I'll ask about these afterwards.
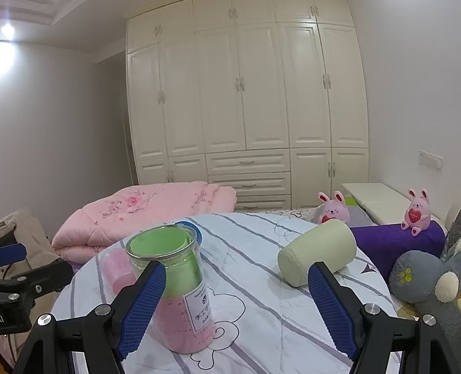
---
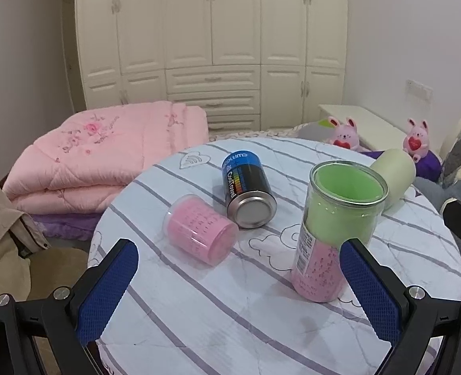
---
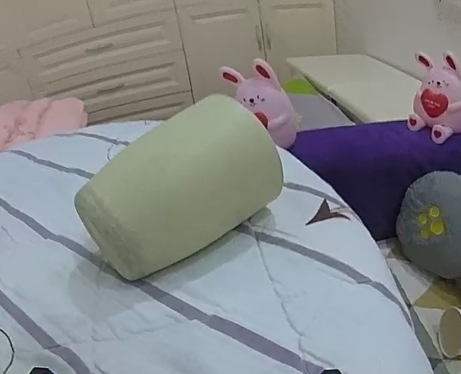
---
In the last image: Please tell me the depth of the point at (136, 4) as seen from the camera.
It's 1.71 m away.
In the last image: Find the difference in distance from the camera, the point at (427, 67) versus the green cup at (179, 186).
Depth difference is 0.46 m.
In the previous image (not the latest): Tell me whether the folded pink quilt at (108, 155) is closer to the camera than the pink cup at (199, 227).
Nope.
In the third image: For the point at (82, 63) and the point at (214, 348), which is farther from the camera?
I'd go with the point at (82, 63).
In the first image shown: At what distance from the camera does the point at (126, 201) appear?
It's roughly 1.31 m from the lens.
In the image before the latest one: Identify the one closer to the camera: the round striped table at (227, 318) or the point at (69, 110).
The round striped table at (227, 318) is in front.
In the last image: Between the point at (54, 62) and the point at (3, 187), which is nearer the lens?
It's the point at (3, 187).
